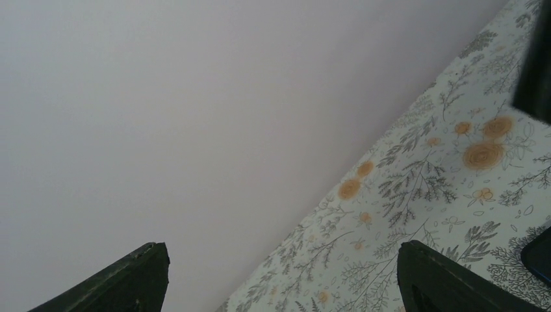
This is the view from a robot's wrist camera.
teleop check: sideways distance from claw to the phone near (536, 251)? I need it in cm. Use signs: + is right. 20.6
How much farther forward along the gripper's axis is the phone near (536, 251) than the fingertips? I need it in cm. 10.2
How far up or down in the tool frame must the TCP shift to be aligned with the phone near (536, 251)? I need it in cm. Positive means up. -9.4
